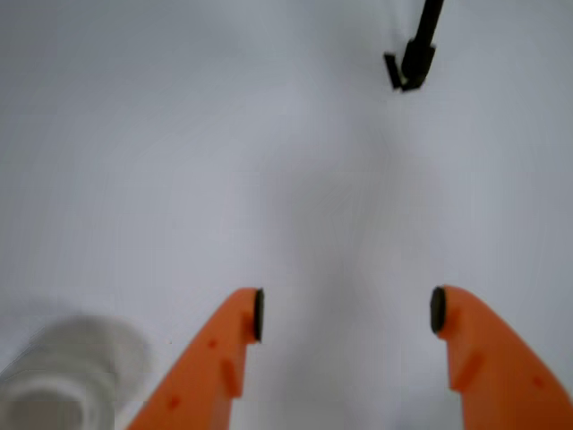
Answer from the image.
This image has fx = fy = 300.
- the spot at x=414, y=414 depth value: 17 cm
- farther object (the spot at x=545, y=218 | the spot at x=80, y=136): the spot at x=545, y=218
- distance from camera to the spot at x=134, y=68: 12 cm
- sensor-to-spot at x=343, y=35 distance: 16 cm
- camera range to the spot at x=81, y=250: 12 cm
